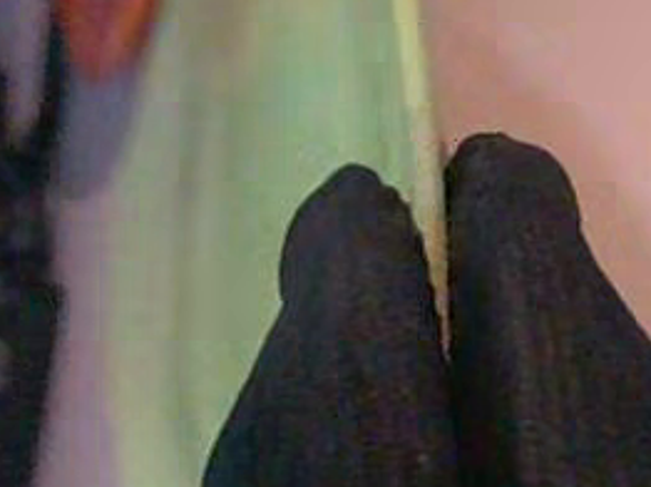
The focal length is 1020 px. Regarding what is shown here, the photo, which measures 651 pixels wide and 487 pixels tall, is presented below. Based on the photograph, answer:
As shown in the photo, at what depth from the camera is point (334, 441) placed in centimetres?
6.4

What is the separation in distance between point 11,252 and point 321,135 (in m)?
0.34

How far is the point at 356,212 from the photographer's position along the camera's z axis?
8.4 centimetres

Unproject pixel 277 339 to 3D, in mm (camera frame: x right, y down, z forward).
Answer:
(-4, 7, 75)

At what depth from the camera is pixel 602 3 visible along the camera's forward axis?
0.14 m

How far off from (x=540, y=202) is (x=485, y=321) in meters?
0.02

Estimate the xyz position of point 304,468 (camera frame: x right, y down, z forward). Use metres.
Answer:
(-0.001, 0.014, 0.063)

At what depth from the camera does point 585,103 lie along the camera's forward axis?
0.484ft

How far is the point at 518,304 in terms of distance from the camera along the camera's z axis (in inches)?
2.81

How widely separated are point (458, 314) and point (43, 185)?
42.6cm

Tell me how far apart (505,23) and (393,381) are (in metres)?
0.11

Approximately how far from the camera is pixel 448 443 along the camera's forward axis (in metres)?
0.07

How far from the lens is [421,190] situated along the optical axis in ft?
0.31

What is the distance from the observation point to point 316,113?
16.8cm

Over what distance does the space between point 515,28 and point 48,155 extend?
359 mm

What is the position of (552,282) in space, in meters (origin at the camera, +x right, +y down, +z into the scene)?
(0.016, 0.003, 0.073)

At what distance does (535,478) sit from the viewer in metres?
0.06

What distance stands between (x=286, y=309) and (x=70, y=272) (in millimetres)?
384
